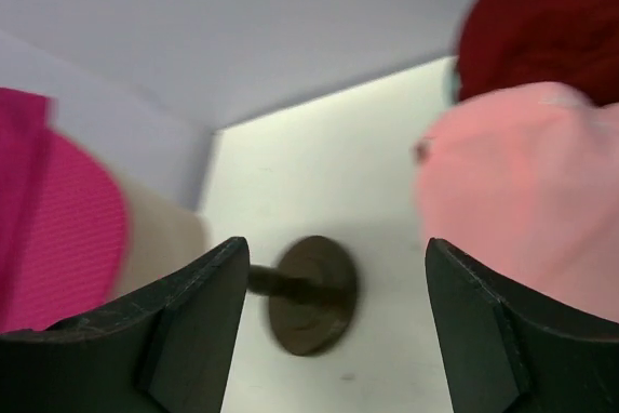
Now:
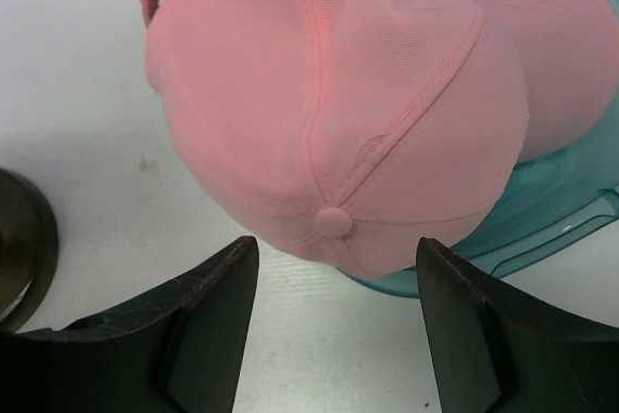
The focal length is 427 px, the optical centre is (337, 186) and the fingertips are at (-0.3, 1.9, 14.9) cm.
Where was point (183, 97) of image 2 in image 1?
[433, 223]
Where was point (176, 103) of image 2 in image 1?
[429, 226]
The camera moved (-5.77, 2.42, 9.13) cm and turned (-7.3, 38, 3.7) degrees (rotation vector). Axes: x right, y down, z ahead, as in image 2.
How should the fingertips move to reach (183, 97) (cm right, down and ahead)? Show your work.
Match in image 1: (433, 223)
Lens distortion: small
Without the rotation = (433, 223) rotated by (7.3, -38, -3.7) degrees = (135, 170)
Parallax in y = 170 - 97 = 73 px
Pixels from centre = 170 - 186 = -16 px
Depth = (focal length * move down - pixels from centre * move ahead) / parallax = (427 * 2.42 - (-16) * 9.13) / 73 = (1033.34 - (-146.08)) / 73 = 1179.42 / 73 = 16.2 cm
Right of the camera = (x - centre x) * depth / focal length = (183 - 337) * 16.2 / 427 = -5.8 cm
Down from the camera = (y - centre y) * depth / focal length = (97 - 186) * 16.2 / 427 = -3.4 cm
From the fingertips = (right, down, depth) - fingertips = (-5.8, -3.4, 16.2) - (-0.3, 1.9, 14.9) = (-5.5, -5.3, 1.3) cm
If I closed now, would that point be between the fingertips? no
